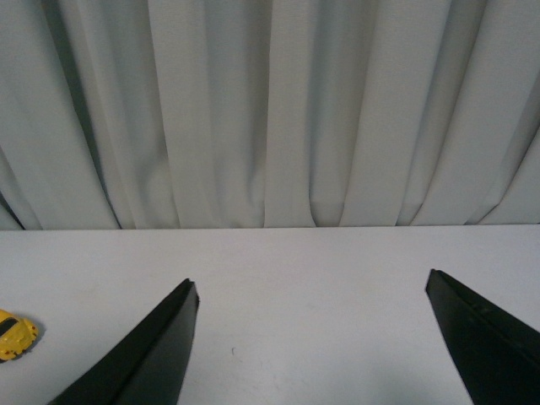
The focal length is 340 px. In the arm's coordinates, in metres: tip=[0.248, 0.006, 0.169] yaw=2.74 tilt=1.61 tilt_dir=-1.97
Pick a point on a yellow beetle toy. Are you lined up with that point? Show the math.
Yellow beetle toy: pixel (13, 336)
Spot straight below the gripper: below the picture
Gap right in the picture ≈ -0.294 m
Gap up in the picture ≈ 0.177 m
Picture right, in the arm's axes = (cos(yaw), sin(yaw)) = (cos(2.74), sin(2.74)) = (-0.920, 0.391)
Picture up, in the arm's axes = (-sin(yaw), cos(yaw)) = (-0.391, -0.920)
Move = gap right × picture right + gap up × picture up = -0.294 × (-0.920, 0.391) + 0.177 × (-0.391, -0.920) = (0.201, -0.278) m
New position = tip + move = (0.248, 0.006) + (0.201, -0.278) = (0.449, -0.272) m
Distance to move = √(0.201² + (-0.278)²) = 0.343 m
Lined up (within 0.02 m)? 0.343 ≥ 0.02, so no
